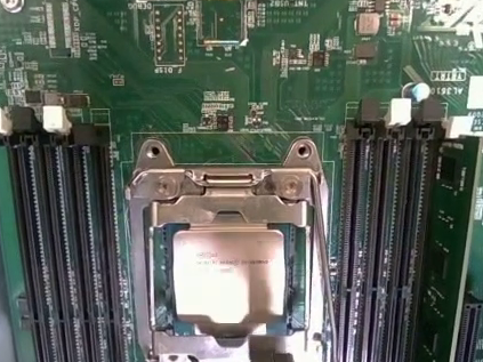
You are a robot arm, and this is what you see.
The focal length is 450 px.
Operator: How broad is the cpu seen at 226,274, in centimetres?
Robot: 4.3 centimetres
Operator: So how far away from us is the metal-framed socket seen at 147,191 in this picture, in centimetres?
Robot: 16.7 centimetres
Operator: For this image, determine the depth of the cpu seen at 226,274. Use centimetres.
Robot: 17.3 centimetres
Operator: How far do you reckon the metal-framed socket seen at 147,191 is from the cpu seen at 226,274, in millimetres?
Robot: 43 millimetres
